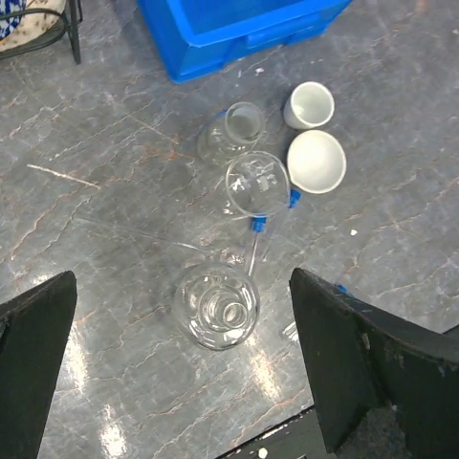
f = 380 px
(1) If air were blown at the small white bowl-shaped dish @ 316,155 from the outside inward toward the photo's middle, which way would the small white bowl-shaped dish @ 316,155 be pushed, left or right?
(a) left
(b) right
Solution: (a) left
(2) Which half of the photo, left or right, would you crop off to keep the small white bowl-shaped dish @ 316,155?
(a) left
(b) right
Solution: (a) left
